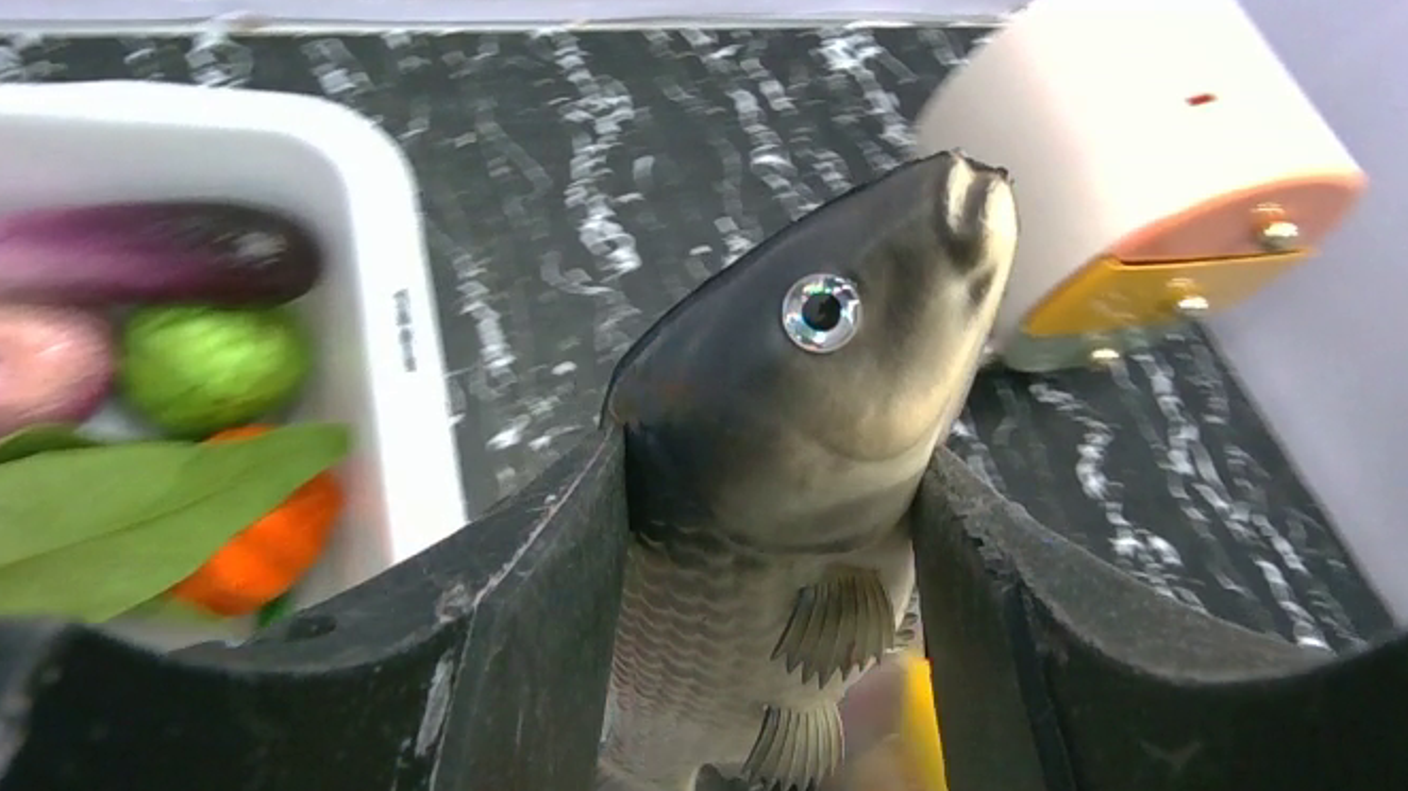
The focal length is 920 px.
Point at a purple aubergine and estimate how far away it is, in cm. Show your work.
Position in the image: (169, 249)
Edges: (109, 205), (109, 303)
Size in the image = 303 - 205 = 98 px
Actual size ≈ 3.8 cm
Distance = focal length × actual size / size in the image = 920 × 3.8 / 98 = 35.7 cm
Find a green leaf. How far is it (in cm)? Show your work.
Position in the image: (62, 534)
Edges: (115, 444), (132, 607)
Size in the image = √((132 - 115)² + (607 - 444)²) = 164 px
Actual size ≈ 6.0 cm
Distance = focal length × actual size / size in the image = 920 × 6.0 / 164 = 33.7 cm
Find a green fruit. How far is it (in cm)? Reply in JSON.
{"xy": [218, 360], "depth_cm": 38.0}
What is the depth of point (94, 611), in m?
0.320
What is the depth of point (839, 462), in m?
0.122
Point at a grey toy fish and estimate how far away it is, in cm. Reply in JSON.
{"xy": [788, 388], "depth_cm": 11.8}
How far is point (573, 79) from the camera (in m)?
0.640
